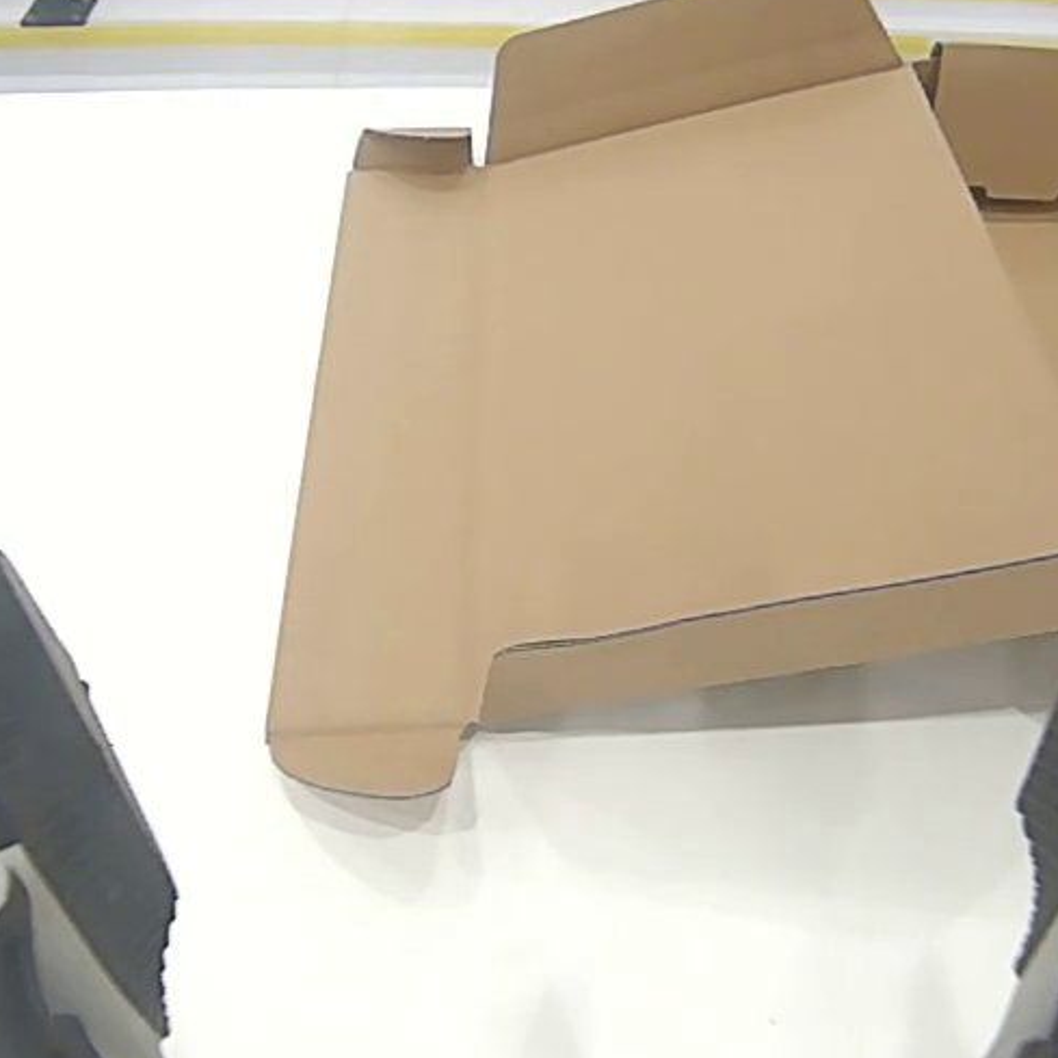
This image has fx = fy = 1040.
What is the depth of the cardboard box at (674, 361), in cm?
38.7
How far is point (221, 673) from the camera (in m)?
0.344
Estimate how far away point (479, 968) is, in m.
0.292
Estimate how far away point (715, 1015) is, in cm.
28.7
